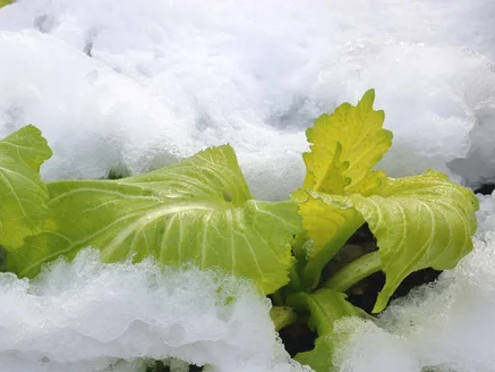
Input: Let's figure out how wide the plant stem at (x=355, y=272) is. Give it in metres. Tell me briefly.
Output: Edge to edge, the plant stem at (x=355, y=272) spans 0.013m.
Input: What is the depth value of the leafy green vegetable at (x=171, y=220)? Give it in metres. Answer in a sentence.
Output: The camera is separated from the leafy green vegetable at (x=171, y=220) by 0.525m.
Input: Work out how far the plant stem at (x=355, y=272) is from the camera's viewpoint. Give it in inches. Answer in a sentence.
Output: Measured from the camera, the plant stem at (x=355, y=272) is 22.5in away.
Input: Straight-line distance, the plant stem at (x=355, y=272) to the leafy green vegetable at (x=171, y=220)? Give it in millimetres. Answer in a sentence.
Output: The leafy green vegetable at (x=171, y=220) lies at a distance from the plant stem at (x=355, y=272) of about 128mm.
